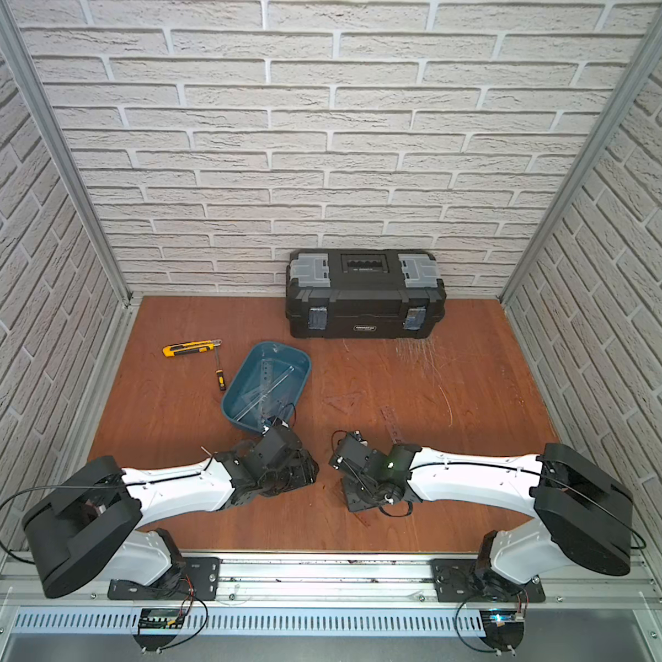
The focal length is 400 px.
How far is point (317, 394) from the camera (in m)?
1.019
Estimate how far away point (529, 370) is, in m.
1.130
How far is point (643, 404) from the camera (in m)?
0.772
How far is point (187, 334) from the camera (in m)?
1.145
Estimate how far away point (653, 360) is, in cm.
74.9
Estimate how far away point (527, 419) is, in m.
0.974
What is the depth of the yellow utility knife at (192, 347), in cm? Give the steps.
Physical span ≈ 16.5 cm
Edges: (162, 352), (223, 342)
Span in the image = √((223 − 162)² + (352 − 342)²) = 62 px
Distance from the camera = focal length × physical span ÷ span in the image = 400 × 16.5 ÷ 62 = 106.5 cm
